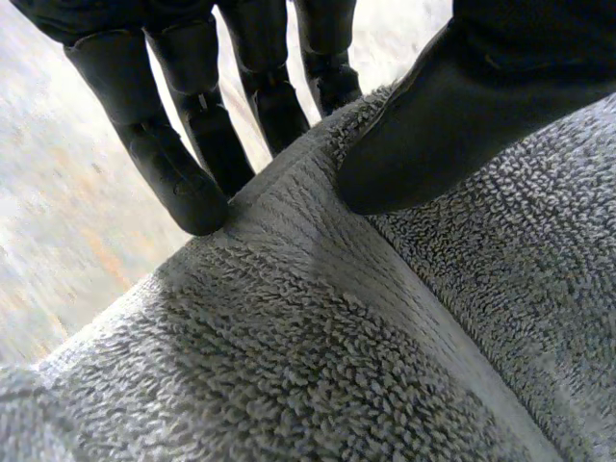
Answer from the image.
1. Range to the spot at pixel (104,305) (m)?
0.61
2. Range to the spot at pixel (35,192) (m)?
0.61
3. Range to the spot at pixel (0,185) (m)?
0.61
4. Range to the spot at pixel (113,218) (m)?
0.63
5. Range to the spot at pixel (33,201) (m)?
0.61
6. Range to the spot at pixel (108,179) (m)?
0.63
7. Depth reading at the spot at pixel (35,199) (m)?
0.61
